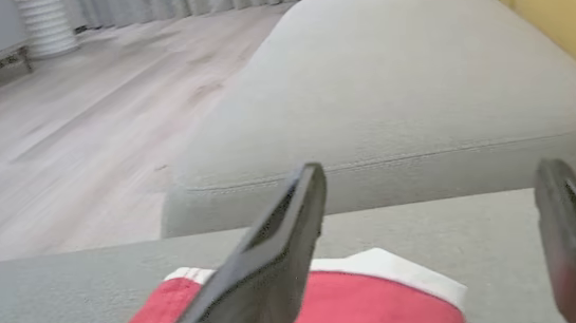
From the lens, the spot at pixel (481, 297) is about 0.272 m away.
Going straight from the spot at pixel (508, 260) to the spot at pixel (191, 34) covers 3.062 m.
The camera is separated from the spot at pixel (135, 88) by 2.355 m.
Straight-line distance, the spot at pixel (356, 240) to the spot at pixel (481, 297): 0.107 m.
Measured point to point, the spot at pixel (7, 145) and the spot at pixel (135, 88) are 0.519 m apart.
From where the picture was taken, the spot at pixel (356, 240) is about 0.361 m away.
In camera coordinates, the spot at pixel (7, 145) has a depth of 2.018 m.
